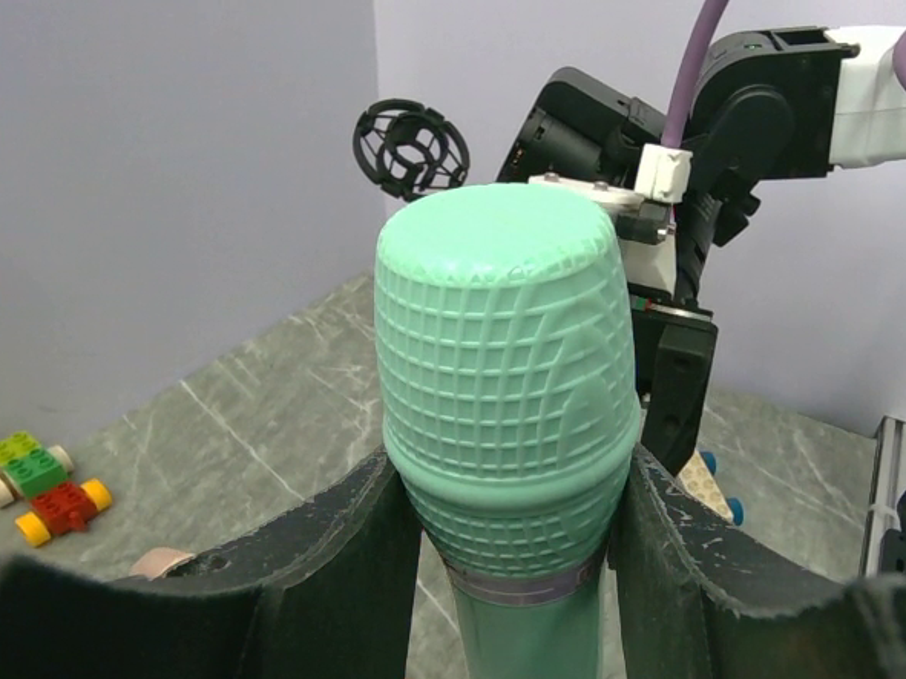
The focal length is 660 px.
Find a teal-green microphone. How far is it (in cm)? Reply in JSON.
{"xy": [506, 344], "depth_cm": 9.0}
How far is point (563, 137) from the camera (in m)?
0.331
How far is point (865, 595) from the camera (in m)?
0.039
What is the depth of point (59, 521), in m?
0.532
